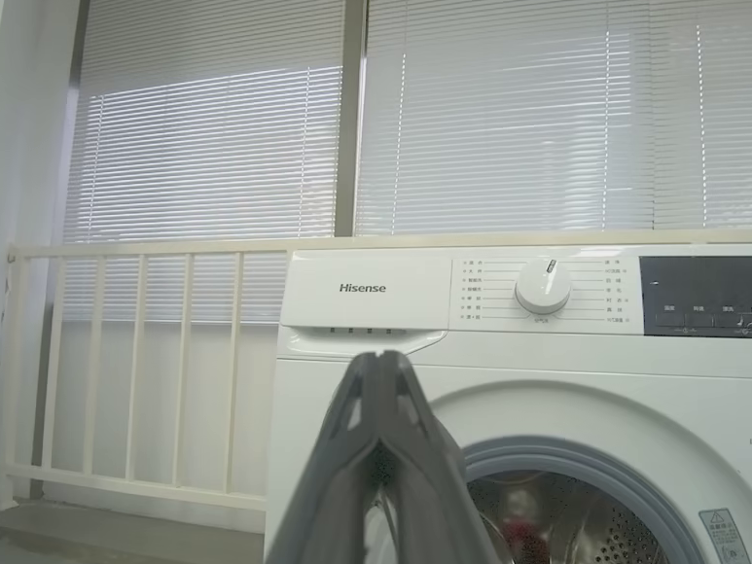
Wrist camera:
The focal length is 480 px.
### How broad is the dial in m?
about 0.054 m

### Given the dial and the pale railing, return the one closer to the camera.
the dial

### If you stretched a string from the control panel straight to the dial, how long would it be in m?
about 0.173 m

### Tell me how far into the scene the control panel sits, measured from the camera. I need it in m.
about 0.450 m

